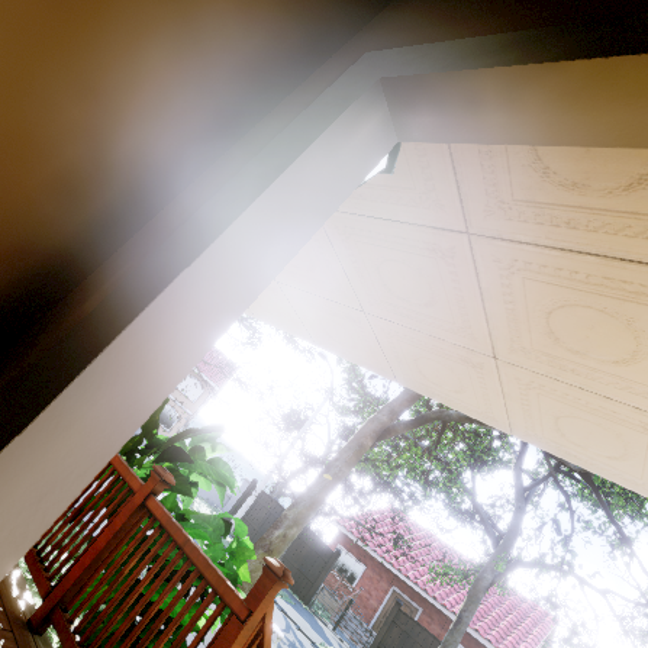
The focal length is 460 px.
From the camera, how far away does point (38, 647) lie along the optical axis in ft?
8.53

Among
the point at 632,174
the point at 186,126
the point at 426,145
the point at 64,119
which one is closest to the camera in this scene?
the point at 64,119

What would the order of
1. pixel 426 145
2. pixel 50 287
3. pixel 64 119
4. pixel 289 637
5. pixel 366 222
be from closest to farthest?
pixel 64 119, pixel 50 287, pixel 426 145, pixel 366 222, pixel 289 637

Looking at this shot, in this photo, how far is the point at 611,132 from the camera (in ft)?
2.46

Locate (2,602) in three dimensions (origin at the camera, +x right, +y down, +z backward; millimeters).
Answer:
(-1876, 1607, -2677)

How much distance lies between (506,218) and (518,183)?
194mm

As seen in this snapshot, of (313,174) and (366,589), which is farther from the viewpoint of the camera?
(366,589)

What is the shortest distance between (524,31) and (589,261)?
129 centimetres

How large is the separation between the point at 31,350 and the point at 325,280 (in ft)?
9.11

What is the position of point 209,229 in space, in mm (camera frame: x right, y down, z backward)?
(-200, -166, -784)

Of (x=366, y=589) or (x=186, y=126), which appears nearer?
(x=186, y=126)

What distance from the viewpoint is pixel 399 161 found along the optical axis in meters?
2.06

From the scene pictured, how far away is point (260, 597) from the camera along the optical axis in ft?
7.73

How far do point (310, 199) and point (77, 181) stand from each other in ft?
1.41

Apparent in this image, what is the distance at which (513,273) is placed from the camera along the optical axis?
2.19m

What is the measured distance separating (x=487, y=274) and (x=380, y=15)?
140 centimetres

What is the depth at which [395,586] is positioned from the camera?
24.9 m

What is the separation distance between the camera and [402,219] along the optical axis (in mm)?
2368

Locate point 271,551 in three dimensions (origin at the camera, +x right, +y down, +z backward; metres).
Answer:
(-1.06, 4.45, -9.39)

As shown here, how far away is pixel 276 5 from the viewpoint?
984 millimetres

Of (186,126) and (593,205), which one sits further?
(593,205)

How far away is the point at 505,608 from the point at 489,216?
28203 millimetres

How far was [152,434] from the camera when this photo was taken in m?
3.80
